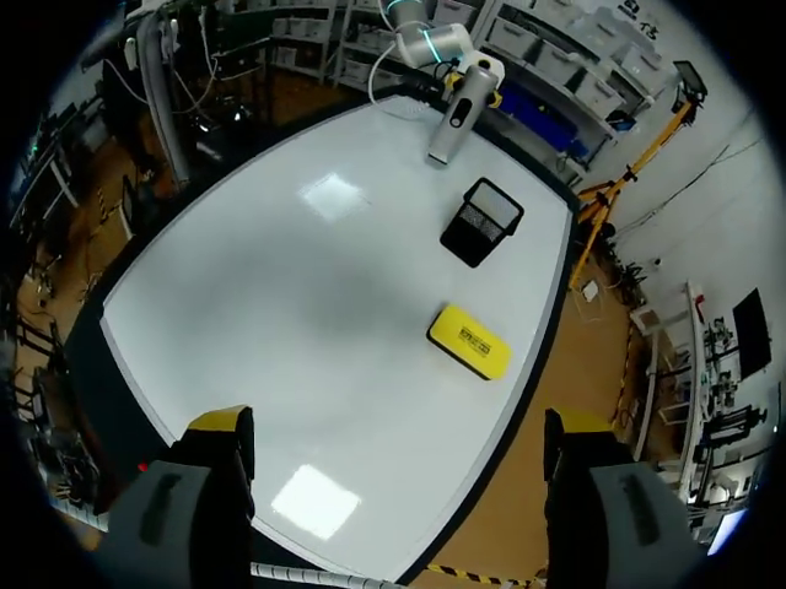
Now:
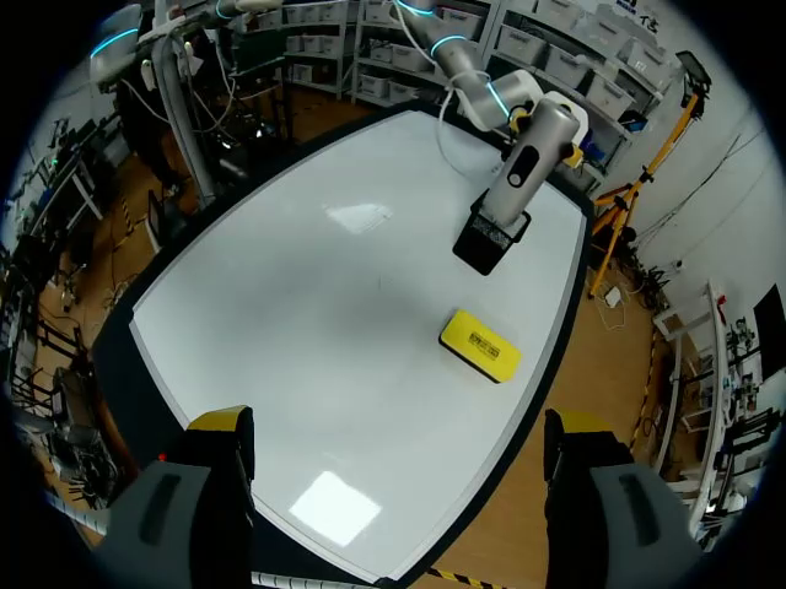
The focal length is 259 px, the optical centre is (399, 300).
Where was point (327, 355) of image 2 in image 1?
[307, 353]
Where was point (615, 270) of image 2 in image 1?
[593, 264]
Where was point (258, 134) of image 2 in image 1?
[237, 117]
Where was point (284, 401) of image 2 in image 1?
[263, 405]
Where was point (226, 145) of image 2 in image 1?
[204, 128]
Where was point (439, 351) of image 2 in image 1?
[427, 348]
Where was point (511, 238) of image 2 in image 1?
[503, 230]
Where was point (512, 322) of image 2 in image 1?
[501, 316]
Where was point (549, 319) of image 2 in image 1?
[537, 314]
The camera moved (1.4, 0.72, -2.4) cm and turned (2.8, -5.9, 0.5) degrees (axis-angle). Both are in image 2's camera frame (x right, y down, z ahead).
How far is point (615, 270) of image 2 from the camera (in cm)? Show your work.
Same point in image 1: (593, 264)
Lens distortion: too large to triangulate
Depth ≈ 162.4 cm
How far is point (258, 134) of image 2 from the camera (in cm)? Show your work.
Same point in image 1: (237, 117)
Lens distortion: too large to triangulate
Depth ≈ 164.0 cm
